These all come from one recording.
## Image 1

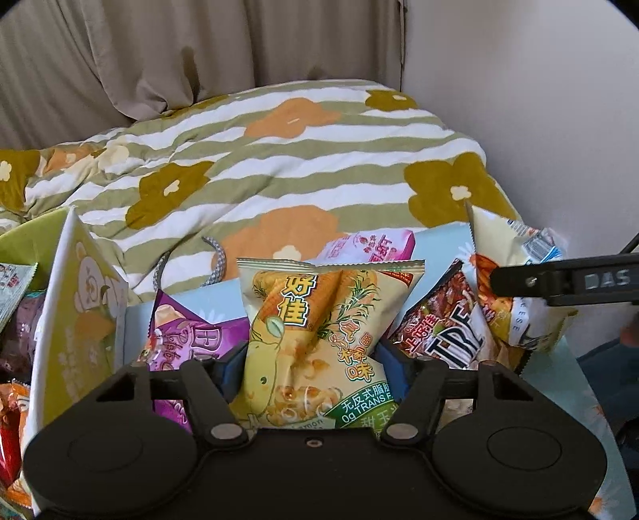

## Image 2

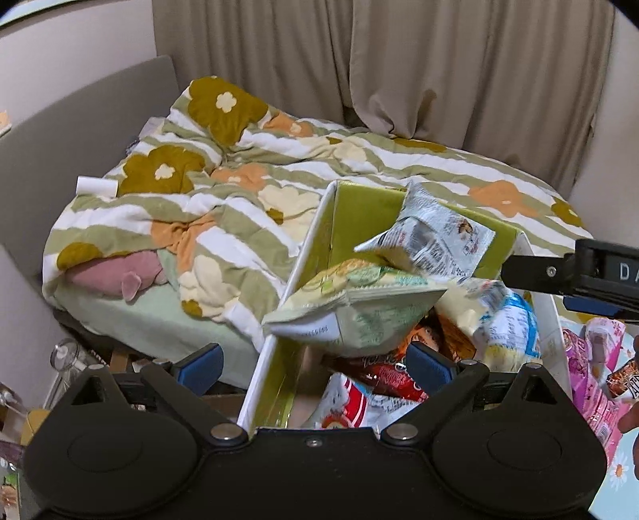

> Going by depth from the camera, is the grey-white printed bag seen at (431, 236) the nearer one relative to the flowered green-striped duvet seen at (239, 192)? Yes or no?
Yes
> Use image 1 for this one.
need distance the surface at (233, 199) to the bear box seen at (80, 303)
Approx. 0.47 metres
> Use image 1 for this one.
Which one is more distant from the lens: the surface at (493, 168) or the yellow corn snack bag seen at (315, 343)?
The surface at (493, 168)
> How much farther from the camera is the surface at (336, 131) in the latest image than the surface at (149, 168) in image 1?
0.43 metres
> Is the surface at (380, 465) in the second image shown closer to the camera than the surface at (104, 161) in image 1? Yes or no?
Yes
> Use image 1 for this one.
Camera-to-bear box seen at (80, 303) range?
Approx. 0.17 metres
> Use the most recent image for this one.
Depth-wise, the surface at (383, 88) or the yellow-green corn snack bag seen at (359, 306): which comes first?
The yellow-green corn snack bag seen at (359, 306)
